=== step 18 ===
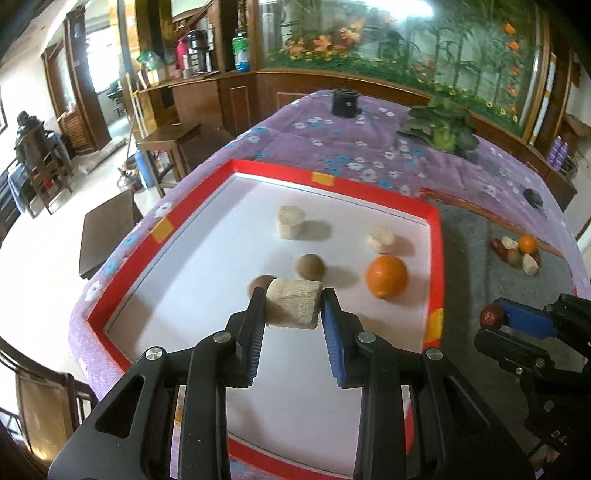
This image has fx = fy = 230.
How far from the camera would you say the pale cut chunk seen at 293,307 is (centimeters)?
10.8 cm
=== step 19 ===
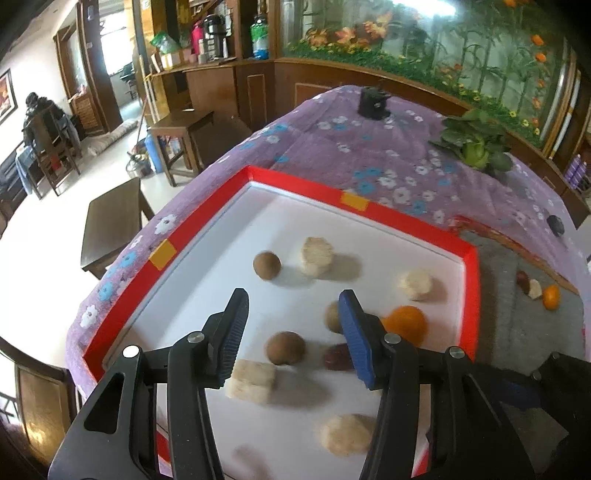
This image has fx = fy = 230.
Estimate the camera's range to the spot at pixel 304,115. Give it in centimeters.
38.0 cm
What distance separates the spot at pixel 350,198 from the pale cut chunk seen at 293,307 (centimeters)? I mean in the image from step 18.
18.2 cm
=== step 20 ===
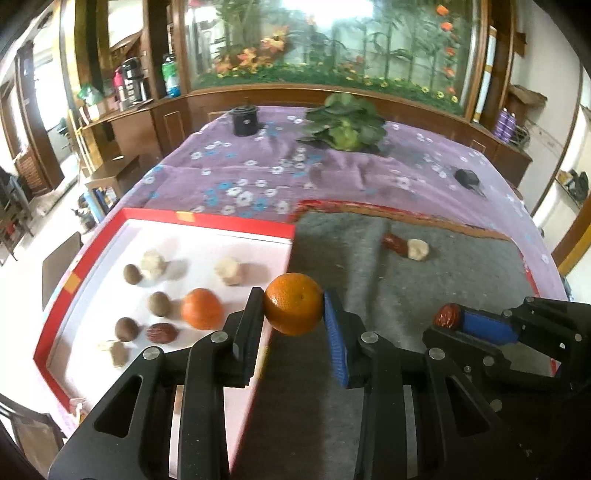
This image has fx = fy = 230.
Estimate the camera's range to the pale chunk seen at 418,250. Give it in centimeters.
23.5 cm
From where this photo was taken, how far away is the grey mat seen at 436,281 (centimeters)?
22.2 cm
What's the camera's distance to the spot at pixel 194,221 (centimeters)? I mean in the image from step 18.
24.0 cm
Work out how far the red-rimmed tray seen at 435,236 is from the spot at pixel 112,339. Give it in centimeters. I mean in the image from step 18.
32.9 cm
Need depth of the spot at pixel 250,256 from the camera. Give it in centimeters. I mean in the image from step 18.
20.9 cm
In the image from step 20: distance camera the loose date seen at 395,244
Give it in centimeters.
24.3 cm
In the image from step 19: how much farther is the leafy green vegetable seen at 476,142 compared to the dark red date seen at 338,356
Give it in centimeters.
15.6 cm
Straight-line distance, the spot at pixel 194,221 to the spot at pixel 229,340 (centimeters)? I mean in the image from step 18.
19.4 cm
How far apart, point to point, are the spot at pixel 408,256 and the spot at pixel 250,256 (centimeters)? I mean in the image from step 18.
15.5 cm
